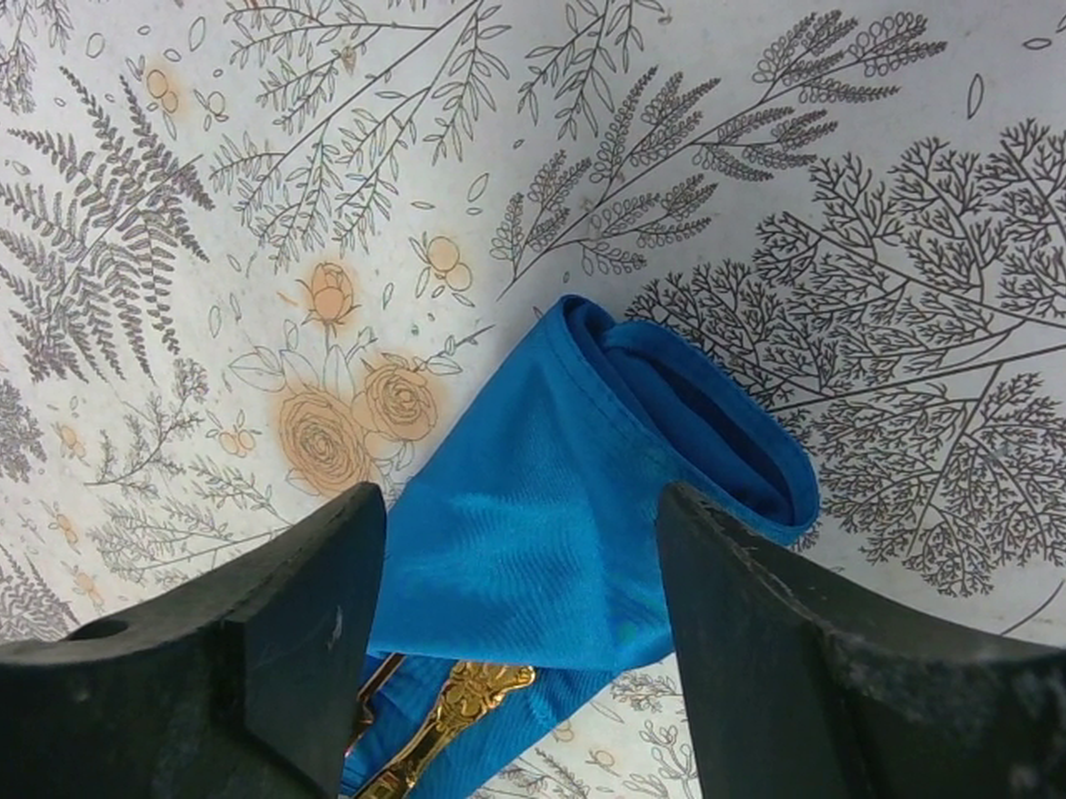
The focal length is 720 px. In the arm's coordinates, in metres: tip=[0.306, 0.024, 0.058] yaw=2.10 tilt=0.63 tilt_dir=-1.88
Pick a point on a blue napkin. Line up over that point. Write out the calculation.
Blue napkin: at (607, 415)
Spot straight below the gripper: (568, 444)
Error right in the image ≈ 0.009 m
Error up in the image ≈ 0.010 m
Image right, in the arm's axes = (cos(yaw), sin(yaw)) = (cos(2.10), sin(2.10)) = (-0.505, 0.863)
Image up, in the arm's axes = (-sin(yaw), cos(yaw)) = (-0.863, -0.505)
Move = error right × image right + error up × image up = 0.009 × (-0.505, 0.863) + 0.010 × (-0.863, -0.505) = (-0.013, 0.003) m
Goal = tip + move = (0.306, 0.024) + (-0.013, 0.003) = (0.293, 0.027) m
Distance to move = √((-0.013)² + 0.003²) = 0.013 m
Already lined up (within 0.02 m)? 0.013 < 0.02, so yes
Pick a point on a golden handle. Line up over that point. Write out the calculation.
Golden handle: at (478, 683)
Spot straight below the gripper: (568, 444)
Error right in the image ≈ -0.036 m
Error up in the image ≈ -0.103 m
Image right, in the arm's axes = (cos(yaw), sin(yaw)) = (cos(2.10), sin(2.10)) = (-0.505, 0.863)
Image up, in the arm's axes = (-sin(yaw), cos(yaw)) = (-0.863, -0.505)
Move = error right × image right + error up × image up = -0.036 × (-0.505, 0.863) + (-0.103) × (-0.863, -0.505) = (0.107, 0.021) m
Goal = tip + move = (0.306, 0.024) + (0.107, 0.021) = (0.413, 0.045) m
Distance to move = √(0.107² + 0.021²) = 0.109 m
Already lined up (within 0.02 m)? 0.109 ≥ 0.02, so no
